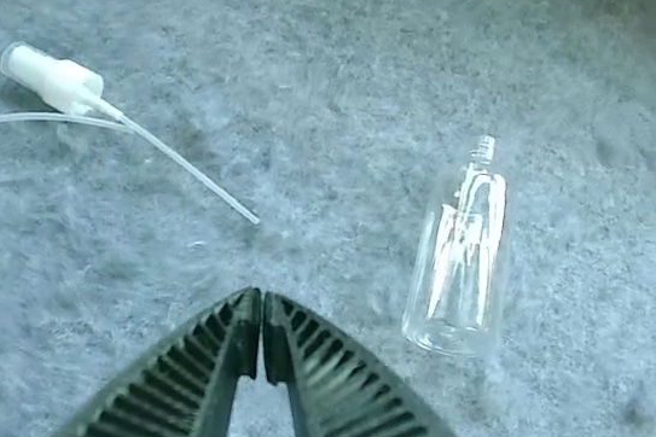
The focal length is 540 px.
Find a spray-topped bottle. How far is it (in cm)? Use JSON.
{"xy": [453, 313], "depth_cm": 26.5}
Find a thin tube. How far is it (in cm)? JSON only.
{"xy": [128, 122], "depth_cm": 26.1}
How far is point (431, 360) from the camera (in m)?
0.253
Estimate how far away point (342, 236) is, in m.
0.268
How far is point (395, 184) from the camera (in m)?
0.288
